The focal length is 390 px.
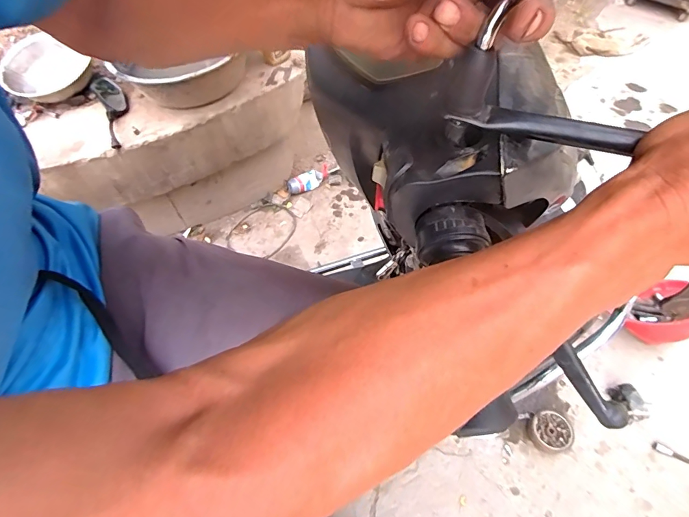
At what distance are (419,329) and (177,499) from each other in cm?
11.1

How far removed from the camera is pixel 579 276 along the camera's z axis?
178 mm

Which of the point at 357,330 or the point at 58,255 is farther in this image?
the point at 58,255

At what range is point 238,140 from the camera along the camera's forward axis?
1.331 m

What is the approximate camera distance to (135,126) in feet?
3.936

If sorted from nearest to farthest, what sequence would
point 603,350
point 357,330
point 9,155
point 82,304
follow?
point 357,330 → point 9,155 → point 82,304 → point 603,350

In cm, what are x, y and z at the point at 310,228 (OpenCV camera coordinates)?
(-13.2, -11.8, 154.4)

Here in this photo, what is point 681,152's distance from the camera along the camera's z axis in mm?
192

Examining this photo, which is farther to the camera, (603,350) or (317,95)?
(603,350)

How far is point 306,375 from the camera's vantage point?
165mm

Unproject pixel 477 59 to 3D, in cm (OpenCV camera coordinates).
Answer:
(7.4, -11.0, 21.8)

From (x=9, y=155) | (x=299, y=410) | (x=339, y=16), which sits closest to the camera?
(x=299, y=410)

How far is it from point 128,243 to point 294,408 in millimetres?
377

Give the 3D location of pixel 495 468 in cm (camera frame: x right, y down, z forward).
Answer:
(39.7, 55.1, 103.3)

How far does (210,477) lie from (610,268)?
191 millimetres

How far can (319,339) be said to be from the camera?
0.590 ft

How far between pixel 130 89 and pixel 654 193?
1500mm

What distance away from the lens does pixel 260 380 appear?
0.563 ft

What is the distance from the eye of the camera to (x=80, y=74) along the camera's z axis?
133.4 centimetres

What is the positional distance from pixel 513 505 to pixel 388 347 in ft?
3.524

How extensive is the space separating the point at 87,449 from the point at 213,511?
4.8 cm

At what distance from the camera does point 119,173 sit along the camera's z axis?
1196mm

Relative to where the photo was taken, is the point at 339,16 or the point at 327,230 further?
the point at 327,230
